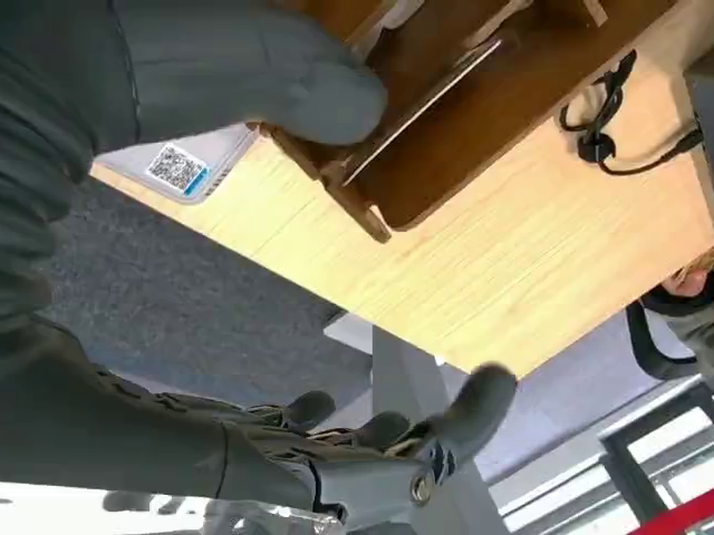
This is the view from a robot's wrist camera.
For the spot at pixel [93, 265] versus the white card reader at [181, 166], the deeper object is the spot at pixel [93, 265].
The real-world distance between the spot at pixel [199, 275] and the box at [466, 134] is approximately 1.4 m.
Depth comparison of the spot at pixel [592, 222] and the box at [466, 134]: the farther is the spot at pixel [592, 222].
